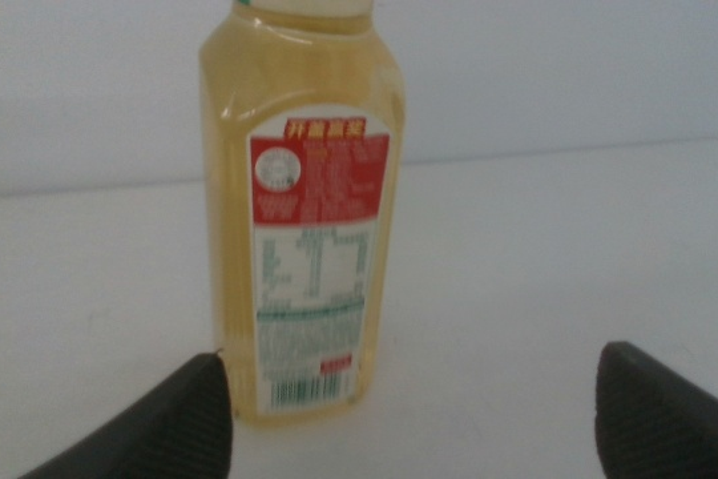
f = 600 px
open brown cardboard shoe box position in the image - Not visible.
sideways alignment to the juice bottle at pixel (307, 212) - 2.9 centimeters to the left.
